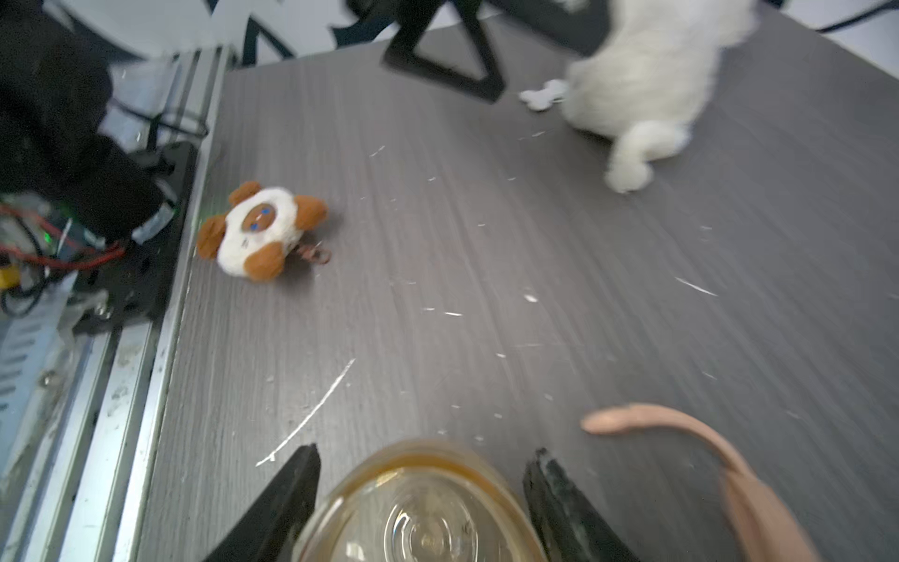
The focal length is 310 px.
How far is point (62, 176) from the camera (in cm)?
20.6
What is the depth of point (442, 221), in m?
0.26
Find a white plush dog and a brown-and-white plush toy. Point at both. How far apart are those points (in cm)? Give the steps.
White plush dog: at (638, 94), depth ≈ 23.3 cm
Brown-and-white plush toy: at (248, 239), depth ≈ 22.1 cm
Gap across the image ≈ 30.0 cm
Depth gap = 23.3 − 22.1 = 1.2 cm
Total distance = √(gap across the image² + depth gap²) = √(30.0² + 1.2²) = 30.0 cm
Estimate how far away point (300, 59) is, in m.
0.42
